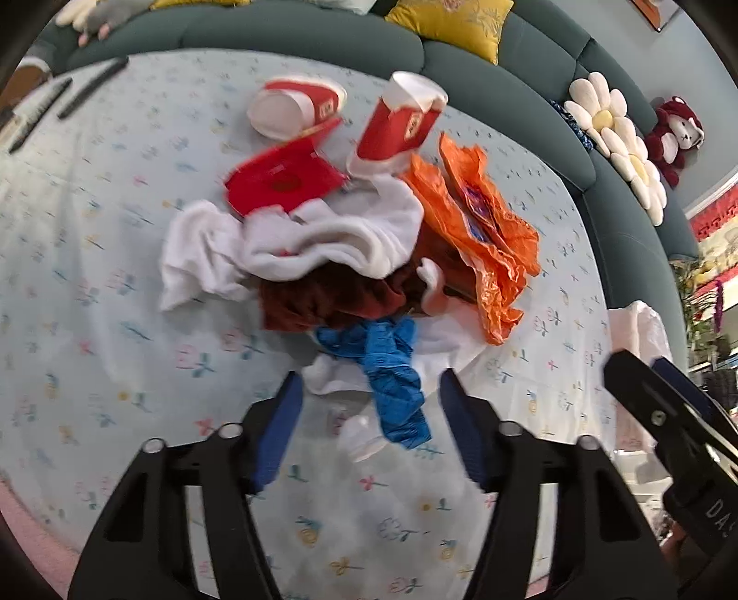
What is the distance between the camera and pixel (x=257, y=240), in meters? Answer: 0.150 m
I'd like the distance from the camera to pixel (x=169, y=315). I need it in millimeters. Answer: 138 mm
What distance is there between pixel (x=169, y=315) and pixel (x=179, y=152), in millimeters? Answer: 147 mm
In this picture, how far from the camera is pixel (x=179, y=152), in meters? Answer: 0.177 m
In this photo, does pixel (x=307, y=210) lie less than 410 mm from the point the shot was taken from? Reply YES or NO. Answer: YES
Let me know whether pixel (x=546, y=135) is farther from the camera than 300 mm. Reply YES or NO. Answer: YES
